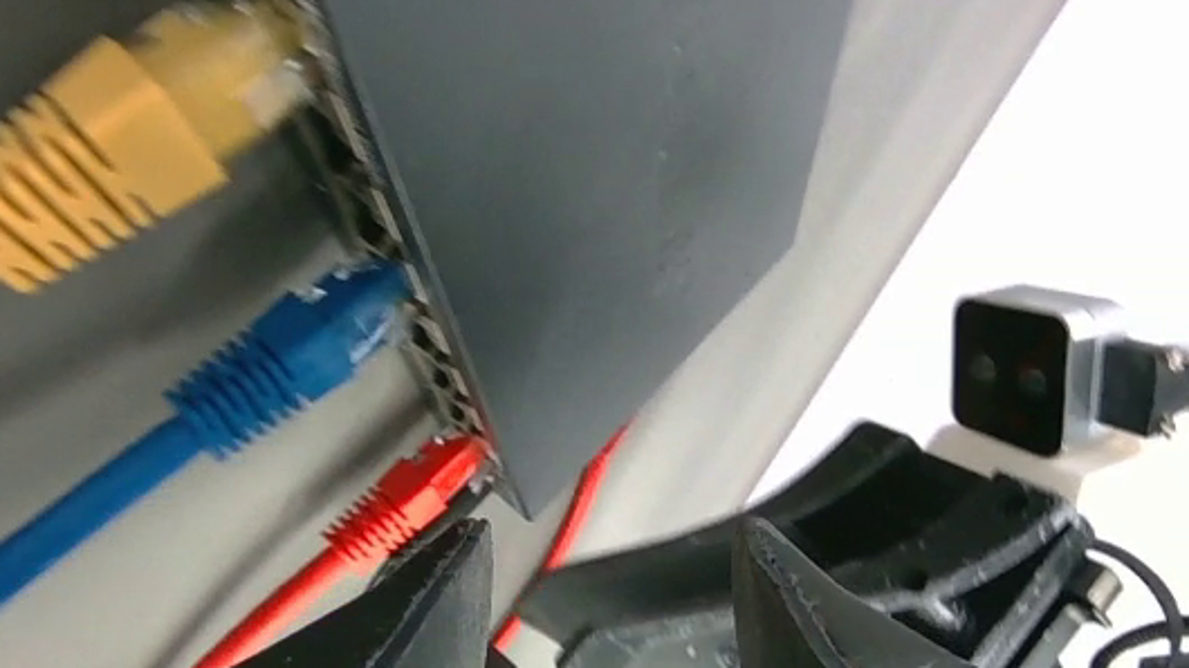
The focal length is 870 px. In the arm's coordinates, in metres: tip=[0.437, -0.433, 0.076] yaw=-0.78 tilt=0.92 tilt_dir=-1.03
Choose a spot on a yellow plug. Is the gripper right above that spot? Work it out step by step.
Yellow plug: at (111, 144)
Where the gripper would land: (436, 417)
Error right in the image ≈ -0.021 m
Error up in the image ≈ 0.084 m
Image right, in the arm's axes = (cos(yaw), sin(yaw)) = (cos(-0.78), sin(-0.78)) = (0.711, -0.703)
Image up, in the arm's axes = (-sin(yaw), cos(yaw)) = (0.703, 0.711)
Move = error right × image right + error up × image up = -0.021 × (0.711, -0.703) + 0.084 × (0.703, 0.711) = (0.044, 0.074) m
Target = tip + move = (0.437, -0.433) + (0.044, 0.074) = (0.481, -0.359) m
Length of the move = √(0.044² + 0.074²) = 0.086 m
Lined up (within 0.02 m)? 0.086 ≥ 0.02, so no
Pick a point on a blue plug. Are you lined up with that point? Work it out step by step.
Blue plug: at (301, 346)
Where the gripper would land: (436, 417)
Error right in the image ≈ -0.015 m
Error up in the image ≈ 0.044 m
Image right, in the arm's axes = (cos(yaw), sin(yaw)) = (cos(-0.78), sin(-0.78)) = (0.711, -0.703)
Image up, in the arm's axes = (-sin(yaw), cos(yaw)) = (0.703, 0.711)
Move = error right × image right + error up × image up = -0.015 × (0.711, -0.703) + 0.044 × (0.703, 0.711) = (0.020, 0.042) m
Target = tip + move = (0.437, -0.433) + (0.020, 0.042) = (0.457, -0.391) m
Length of the move = √(0.020² + 0.042²) = 0.047 m
Lined up (within 0.02 m)? 0.047 ≥ 0.02, so no
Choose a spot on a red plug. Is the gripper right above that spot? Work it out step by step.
Red plug: at (402, 514)
Where the gripper would land: (436, 417)
Error right in the image ≈ -0.014 m
Error up in the image ≈ -0.017 m
Image right, in the arm's axes = (cos(yaw), sin(yaw)) = (cos(-0.78), sin(-0.78)) = (0.711, -0.703)
Image up, in the arm's axes = (-sin(yaw), cos(yaw)) = (0.703, 0.711)
Move = error right × image right + error up × image up = -0.014 × (0.711, -0.703) + (-0.017) × (0.703, 0.711) = (-0.022, -0.002) m
Target = tip + move = (0.437, -0.433) + (-0.022, -0.002) = (0.415, -0.435) m
Length of the move = √((-0.022)² + (-0.002)²) = 0.022 m
Lined up (within 0.02 m)? 0.022 ≥ 0.02, so no
